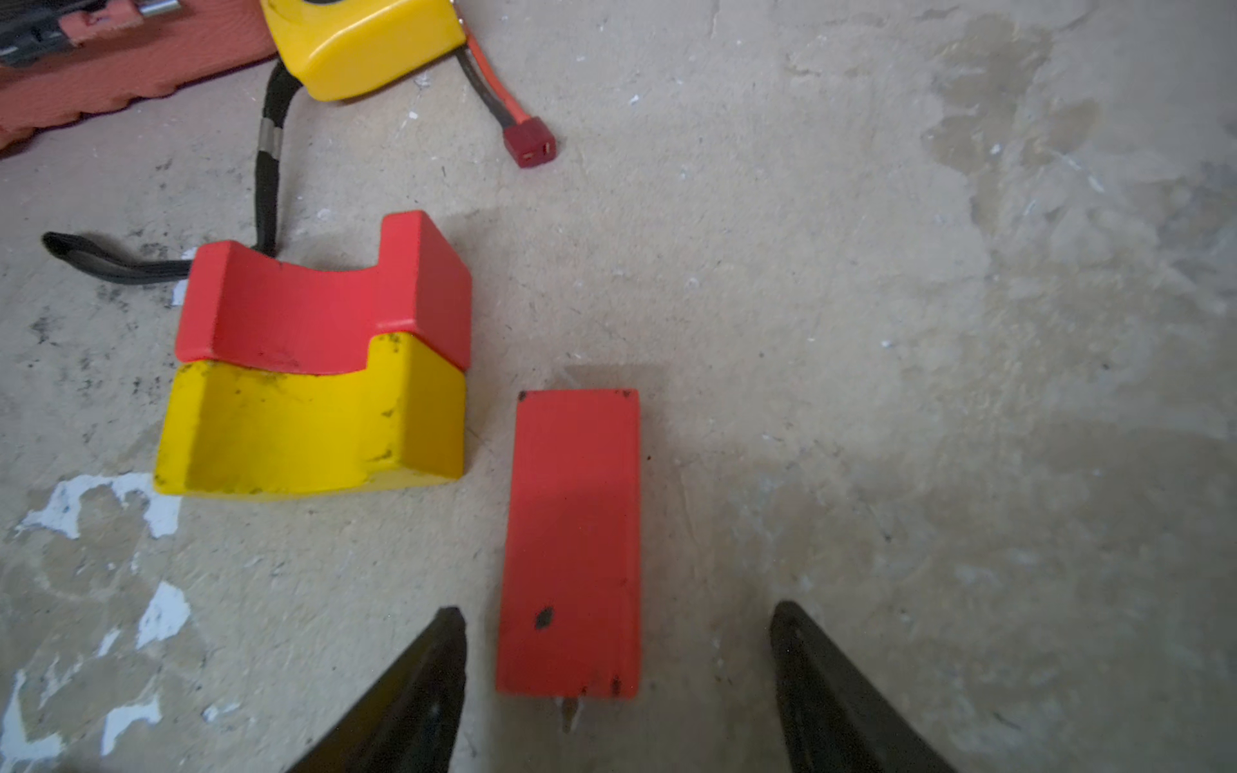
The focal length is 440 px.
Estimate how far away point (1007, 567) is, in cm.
9.7
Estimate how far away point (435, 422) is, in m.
0.10
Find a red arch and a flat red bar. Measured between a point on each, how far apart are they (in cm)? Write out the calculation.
Red arch: at (321, 301), depth ~ 12.0 cm
Flat red bar: at (572, 535), depth ~ 9.2 cm
Difference in the image plane ~ 8.9 cm
Depth difference = 12.0 - 9.2 = 2.8 cm
Total distance = sqrt(difference in the image plane**2 + depth difference**2) = sqrt(8.9**2 + 2.8**2) = 9.3 cm
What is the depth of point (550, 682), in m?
0.09
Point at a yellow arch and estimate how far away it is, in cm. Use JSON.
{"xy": [308, 422], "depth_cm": 11.1}
